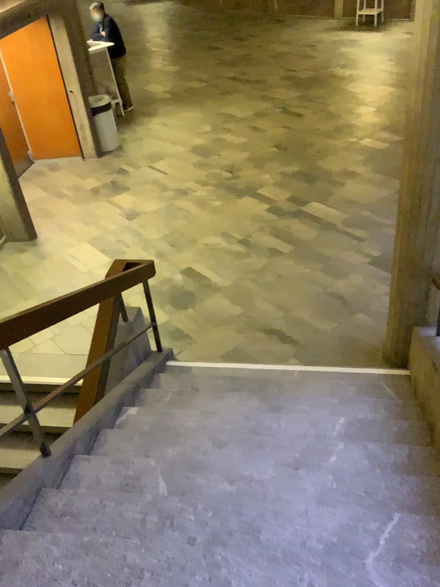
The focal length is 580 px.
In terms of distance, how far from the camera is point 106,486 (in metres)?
2.83

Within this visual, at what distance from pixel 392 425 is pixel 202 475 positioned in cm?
127

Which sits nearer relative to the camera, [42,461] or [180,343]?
[42,461]

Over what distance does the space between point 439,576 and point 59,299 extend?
2.16 metres

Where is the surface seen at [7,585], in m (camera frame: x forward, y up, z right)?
(2.15, -1.08, -0.79)

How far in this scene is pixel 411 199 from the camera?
3.80 meters

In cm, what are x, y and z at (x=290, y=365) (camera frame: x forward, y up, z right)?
(465, -57, 56)

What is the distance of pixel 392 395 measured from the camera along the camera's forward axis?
157 inches

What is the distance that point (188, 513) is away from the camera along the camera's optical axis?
2.58 meters

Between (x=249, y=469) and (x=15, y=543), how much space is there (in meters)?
1.16

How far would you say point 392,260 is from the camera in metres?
4.16

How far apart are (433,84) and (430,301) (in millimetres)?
1451

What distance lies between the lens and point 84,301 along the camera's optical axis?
3189 millimetres

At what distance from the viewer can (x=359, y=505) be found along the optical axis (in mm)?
2592

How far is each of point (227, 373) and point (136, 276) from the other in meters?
1.13

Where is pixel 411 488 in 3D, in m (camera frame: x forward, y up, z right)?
(2.73, -0.93, 0.91)

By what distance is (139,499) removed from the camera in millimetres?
2700

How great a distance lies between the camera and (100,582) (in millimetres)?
2134

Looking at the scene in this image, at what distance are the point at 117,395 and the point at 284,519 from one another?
1.73 metres
